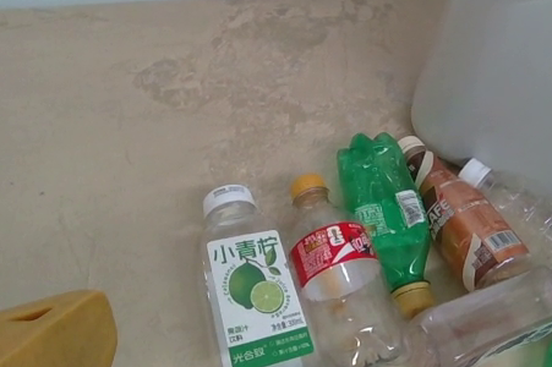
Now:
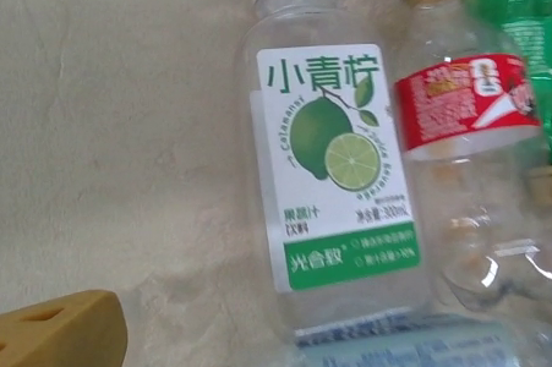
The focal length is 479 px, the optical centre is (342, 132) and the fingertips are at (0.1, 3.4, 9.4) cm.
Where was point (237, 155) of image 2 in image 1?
[200, 314]
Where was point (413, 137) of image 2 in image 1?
[302, 278]
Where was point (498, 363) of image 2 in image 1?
out of view
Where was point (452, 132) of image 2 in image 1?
[321, 269]
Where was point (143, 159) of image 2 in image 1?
[140, 324]
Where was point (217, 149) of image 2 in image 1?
[187, 312]
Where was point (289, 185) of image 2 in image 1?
[229, 314]
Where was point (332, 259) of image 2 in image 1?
[258, 354]
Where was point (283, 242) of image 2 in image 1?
[228, 347]
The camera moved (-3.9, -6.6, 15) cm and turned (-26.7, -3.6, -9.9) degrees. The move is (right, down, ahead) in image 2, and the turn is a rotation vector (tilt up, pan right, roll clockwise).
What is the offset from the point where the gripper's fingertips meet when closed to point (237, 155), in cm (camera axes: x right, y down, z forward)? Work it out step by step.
Match in image 1: (200, 314)
Lens distortion: small
Without the rotation = (200, 314) rotated by (26.7, 3.6, 9.9) degrees = (230, 60)
Disparity in y = 60 - 155 = -95 px
Pixels from centre = 60 - 132 = -72 px
Depth = (focal length · move down - pixels from centre · move ahead) / disparity = (479 · (-6.6) - (-72) · 15) / (-95) = (-3161.4 - (-1080)) / (-95) = -2081.4 / (-95) = 21.9 cm
Right of the camera = (x - centre x) · depth / focal length = (237 - 342) · 21.9 / 479 = -4.8 cm
Down from the camera = (y - centre y) · depth / focal length = (155 - 132) · 21.9 / 479 = 1.1 cm
Offset = (right, down, depth) - fingertips = (-4.8, 1.1, 21.9) - (0.1, 3.4, 9.4) = (-4.9, -2.3, 12.5) cm
Between the fingers? no
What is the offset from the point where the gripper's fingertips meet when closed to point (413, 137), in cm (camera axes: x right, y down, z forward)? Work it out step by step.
Match in image 1: (302, 278)
Lens distortion: small
Without the rotation = (302, 278) rotated by (26.7, 3.6, 9.9) degrees = (329, 44)
Disparity in y = 44 - 137 = -93 px
Pixels from centre = 44 - 132 = -88 px
Depth = (focal length · move down - pixels from centre · move ahead) / disparity = (479 · (-6.6) - (-88) · 15) / (-93) = (-3161.4 - (-1320)) / (-93) = -1841.4 / (-93) = 19.8 cm
Right of the camera = (x - centre x) · depth / focal length = (413 - 342) · 19.8 / 479 = 2.9 cm
Down from the camera = (y - centre y) · depth / focal length = (137 - 132) · 19.8 / 479 = 0.2 cm
Offset = (right, down, depth) - fingertips = (2.9, 0.2, 19.8) - (0.1, 3.4, 9.4) = (2.8, -3.2, 10.4) cm
Between the fingers? no
